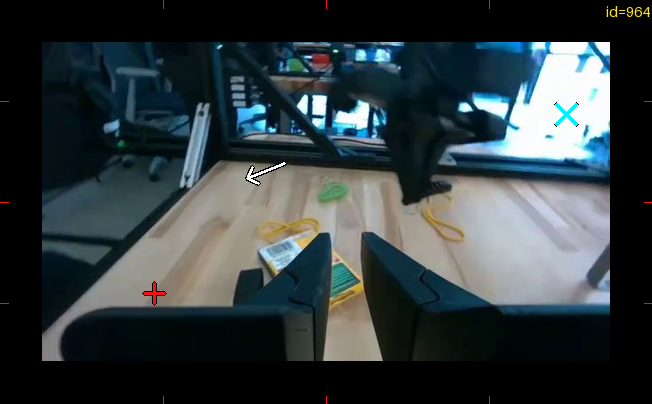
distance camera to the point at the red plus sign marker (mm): 277
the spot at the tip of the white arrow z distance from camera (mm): 493
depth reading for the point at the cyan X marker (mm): 3352
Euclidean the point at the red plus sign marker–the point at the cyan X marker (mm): 4437
